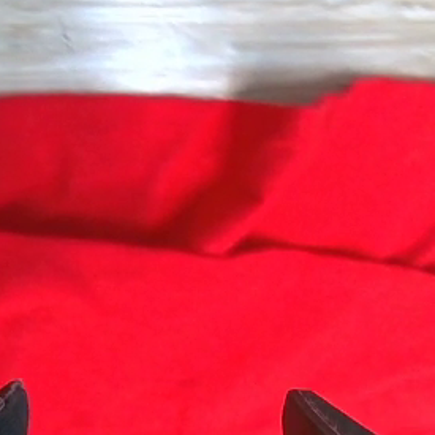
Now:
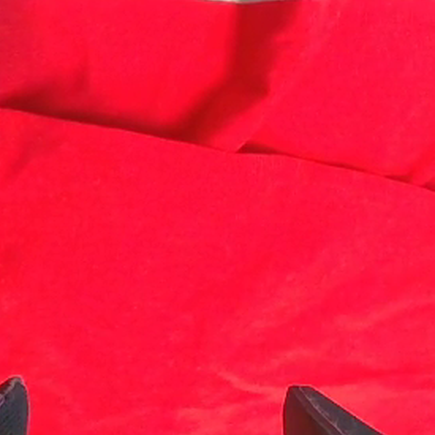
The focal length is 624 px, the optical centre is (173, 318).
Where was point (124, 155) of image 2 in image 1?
[104, 267]
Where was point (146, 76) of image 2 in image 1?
[131, 180]
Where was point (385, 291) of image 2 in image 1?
[378, 369]
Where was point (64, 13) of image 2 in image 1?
[43, 122]
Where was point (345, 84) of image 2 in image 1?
[345, 174]
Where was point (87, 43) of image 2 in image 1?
[68, 150]
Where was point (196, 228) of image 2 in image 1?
[181, 326]
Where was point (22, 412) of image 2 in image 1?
on the gripper
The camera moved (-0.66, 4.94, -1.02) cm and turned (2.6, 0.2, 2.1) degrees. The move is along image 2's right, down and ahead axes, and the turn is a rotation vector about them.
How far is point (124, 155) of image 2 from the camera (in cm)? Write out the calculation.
Same point in image 1: (104, 267)
Lens distortion: small
With the camera's turn undone = (104, 267) rotated by (-2.6, -0.2, -2.1) degrees = (101, 298)
Disparity in y = 298 - 155 = 143 px
Pixels from centre = 298 - 318 = -20 px
Depth = (focal length * move down - pixels from centre * move ahead) / disparity = (624 * 4.94 - (-20) * (-1.02)) / 143 = (3082.56 - 20.4) / 143 = 3062.16 / 143 = 21.4 cm
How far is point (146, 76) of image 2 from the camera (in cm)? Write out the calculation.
Same point in image 1: (131, 180)
Lens distortion: small
With the camera's turn undone = (131, 180) rotated by (-2.6, -0.2, -2.1) degrees = (125, 211)
Disparity in y = 211 - 76 = 135 px
Pixels from centre = 211 - 318 = -107 px
Depth = (focal length * move down - pixels from centre * move ahead) / disparity = (624 * 4.94 - (-107) * (-1.02)) / 135 = (3082.56 - 109.14) / 135 = 2973.42 / 135 = 22.0 cm
